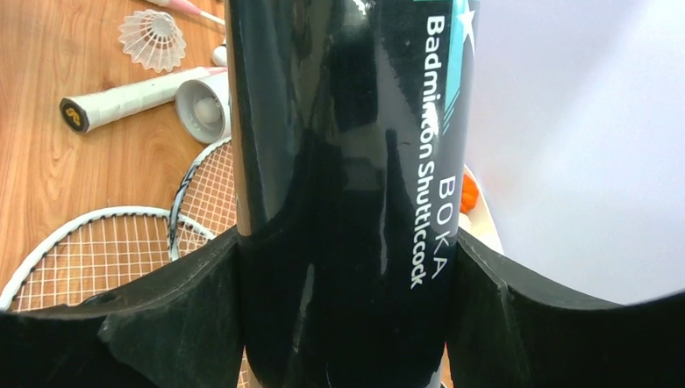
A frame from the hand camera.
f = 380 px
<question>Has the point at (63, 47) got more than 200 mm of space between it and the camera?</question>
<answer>Yes.</answer>
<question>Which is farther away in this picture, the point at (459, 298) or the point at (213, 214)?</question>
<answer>The point at (213, 214).</answer>
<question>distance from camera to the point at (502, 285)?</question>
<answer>Around 84 mm.</answer>
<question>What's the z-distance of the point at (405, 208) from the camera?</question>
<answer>Around 86 mm.</answer>
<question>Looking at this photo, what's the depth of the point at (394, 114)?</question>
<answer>Around 79 mm.</answer>
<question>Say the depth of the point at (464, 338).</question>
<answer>Around 108 mm.</answer>
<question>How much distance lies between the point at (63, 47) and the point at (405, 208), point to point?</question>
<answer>Around 403 mm.</answer>
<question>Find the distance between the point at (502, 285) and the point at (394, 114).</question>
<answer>Around 45 mm.</answer>
